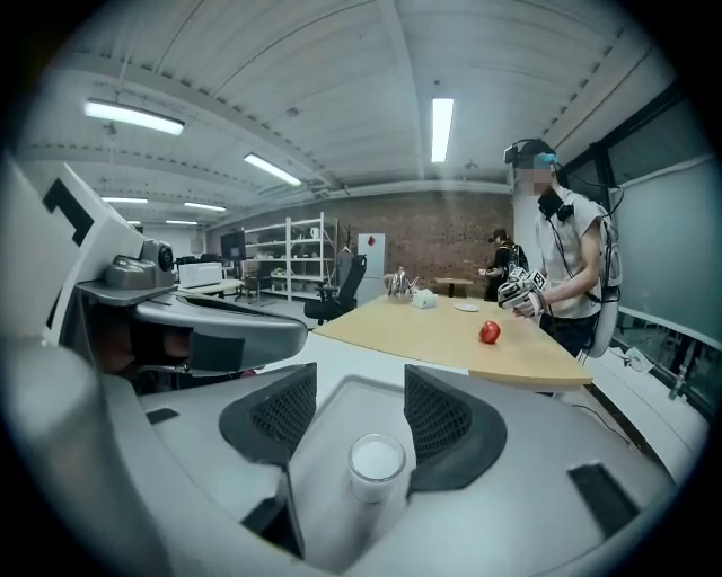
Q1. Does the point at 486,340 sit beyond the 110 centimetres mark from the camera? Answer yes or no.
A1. No

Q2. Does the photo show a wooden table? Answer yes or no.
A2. Yes

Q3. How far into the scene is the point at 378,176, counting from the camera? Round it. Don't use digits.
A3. Three hundred thirty-two centimetres

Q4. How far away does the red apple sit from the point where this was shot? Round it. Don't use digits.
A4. Fifty-three centimetres

